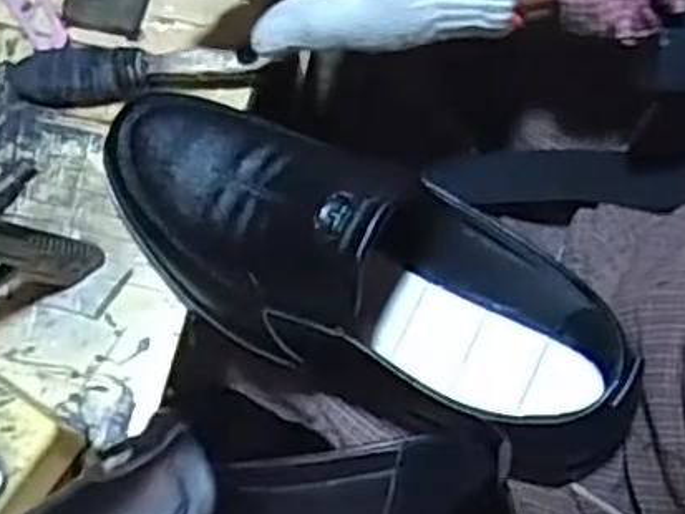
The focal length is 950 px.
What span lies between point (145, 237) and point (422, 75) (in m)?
0.18

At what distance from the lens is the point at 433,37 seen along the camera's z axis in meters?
0.43

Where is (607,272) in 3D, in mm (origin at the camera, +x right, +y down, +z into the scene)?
(139, 8, 496)

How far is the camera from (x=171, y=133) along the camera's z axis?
1.507 ft

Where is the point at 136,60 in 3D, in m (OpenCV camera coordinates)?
(-0.110, -0.105, 0.504)

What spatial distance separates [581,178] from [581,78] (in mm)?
56

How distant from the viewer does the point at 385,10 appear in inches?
16.67

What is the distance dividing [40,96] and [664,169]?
1.112ft

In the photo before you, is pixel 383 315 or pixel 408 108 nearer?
pixel 383 315

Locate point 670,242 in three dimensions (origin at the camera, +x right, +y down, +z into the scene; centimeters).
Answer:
(16.1, -0.7, 46.5)

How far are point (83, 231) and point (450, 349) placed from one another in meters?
0.20

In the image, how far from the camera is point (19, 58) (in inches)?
20.78

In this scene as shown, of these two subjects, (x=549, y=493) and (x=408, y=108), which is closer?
(x=549, y=493)

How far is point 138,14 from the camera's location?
0.54 meters

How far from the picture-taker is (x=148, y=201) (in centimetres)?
46.0

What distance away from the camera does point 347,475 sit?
1.232ft

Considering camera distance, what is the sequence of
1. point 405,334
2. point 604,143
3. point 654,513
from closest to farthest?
point 654,513, point 405,334, point 604,143

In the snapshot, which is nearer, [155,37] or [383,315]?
[383,315]

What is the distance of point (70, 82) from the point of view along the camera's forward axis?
1.669ft

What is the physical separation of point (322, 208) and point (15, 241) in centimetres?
14.5

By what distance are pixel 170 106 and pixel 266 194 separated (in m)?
0.07

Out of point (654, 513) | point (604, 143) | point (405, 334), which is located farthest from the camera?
point (604, 143)

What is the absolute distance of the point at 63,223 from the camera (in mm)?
501
